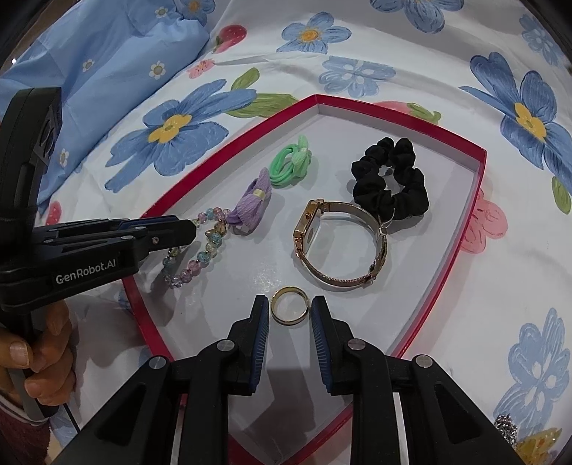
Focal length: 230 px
Camera distance of the spot at 122,343? -> 11.3cm from the camera.
If I'm looking through this camera, how far away is the red tray at pixel 464,226? -> Depth: 10.7cm.
Would you say the spot at 239,175 or the spot at 370,201 is farther from the camera? -> I think the spot at 239,175.
Can you estimate how far the red tray at pixel 464,226 is from the spot at 314,193? -> Around 11.7cm.
I'm trying to tell which is farther from the camera, the spot at 461,253 or the spot at 399,84. -> It would be the spot at 399,84.
